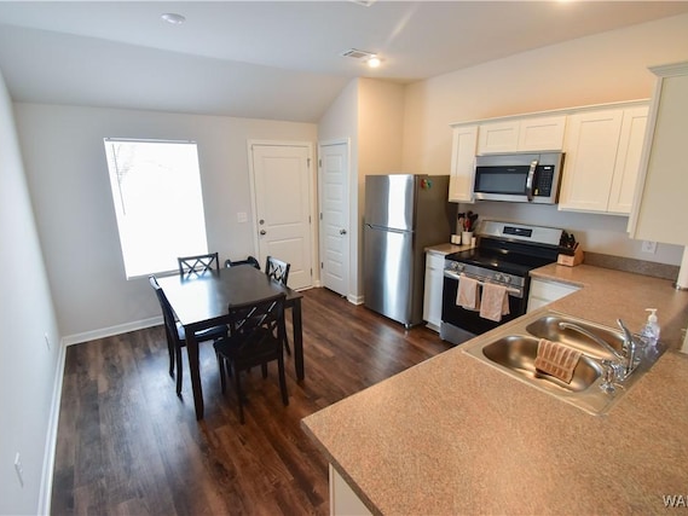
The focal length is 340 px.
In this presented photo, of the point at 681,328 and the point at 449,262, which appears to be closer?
the point at 681,328

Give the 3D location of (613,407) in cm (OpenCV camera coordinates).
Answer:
(90, 50, 117)

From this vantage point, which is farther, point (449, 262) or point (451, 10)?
point (449, 262)

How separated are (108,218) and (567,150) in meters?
4.29

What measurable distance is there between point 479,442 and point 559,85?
3141 mm

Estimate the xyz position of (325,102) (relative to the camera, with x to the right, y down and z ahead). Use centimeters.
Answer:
(-23, -194, 423)

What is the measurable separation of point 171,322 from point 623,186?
3.40 m

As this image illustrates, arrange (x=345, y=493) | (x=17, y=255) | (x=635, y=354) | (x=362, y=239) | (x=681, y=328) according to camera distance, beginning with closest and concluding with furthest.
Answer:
(x=345, y=493)
(x=635, y=354)
(x=681, y=328)
(x=17, y=255)
(x=362, y=239)

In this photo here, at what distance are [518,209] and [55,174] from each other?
14.6ft

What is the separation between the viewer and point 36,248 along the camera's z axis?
9.53 ft

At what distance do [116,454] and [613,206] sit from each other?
3.76 metres

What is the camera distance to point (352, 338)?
11.7 feet

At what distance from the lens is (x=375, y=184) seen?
3.79 m

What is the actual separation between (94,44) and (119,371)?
273 cm

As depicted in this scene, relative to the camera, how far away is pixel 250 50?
2.90 m

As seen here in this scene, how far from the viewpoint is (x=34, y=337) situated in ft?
7.22

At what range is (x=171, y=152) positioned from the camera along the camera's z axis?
3.74 metres

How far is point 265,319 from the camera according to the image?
2.42 meters

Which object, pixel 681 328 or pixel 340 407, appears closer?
pixel 340 407

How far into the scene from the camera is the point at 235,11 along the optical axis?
2164mm

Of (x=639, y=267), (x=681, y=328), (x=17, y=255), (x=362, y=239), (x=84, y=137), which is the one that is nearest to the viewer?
(x=681, y=328)

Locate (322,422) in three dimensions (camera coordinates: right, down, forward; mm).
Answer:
(-73, 541, 1113)

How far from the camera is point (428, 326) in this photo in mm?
3773
